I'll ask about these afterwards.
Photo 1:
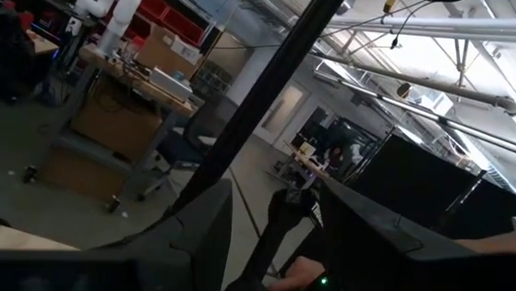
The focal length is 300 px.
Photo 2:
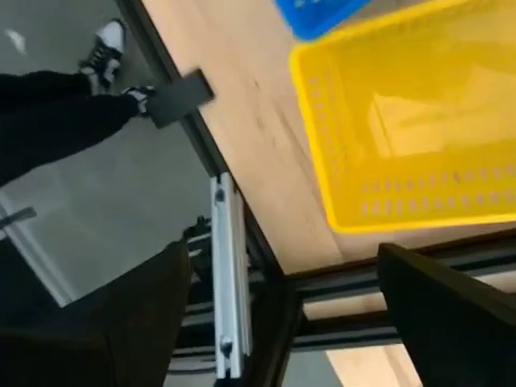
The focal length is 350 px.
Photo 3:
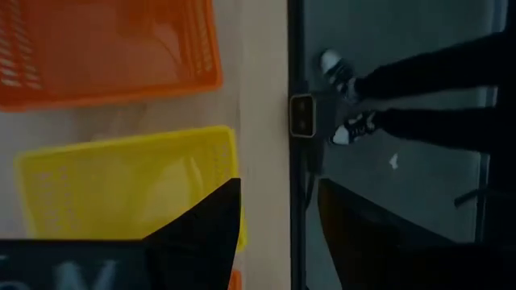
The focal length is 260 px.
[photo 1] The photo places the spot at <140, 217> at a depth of 7.9 feet.
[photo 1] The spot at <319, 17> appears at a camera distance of 1.5 feet.
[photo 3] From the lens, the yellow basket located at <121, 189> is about 0.8 feet away.
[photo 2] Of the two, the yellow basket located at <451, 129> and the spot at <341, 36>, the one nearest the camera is the spot at <341, 36>.
